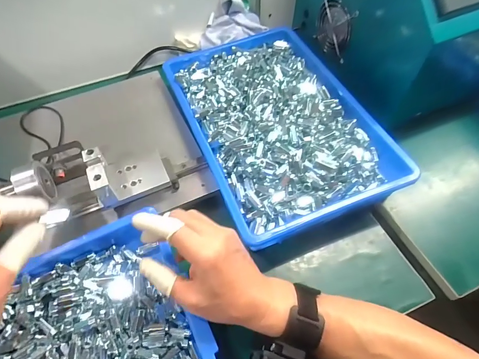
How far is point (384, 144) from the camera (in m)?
0.446
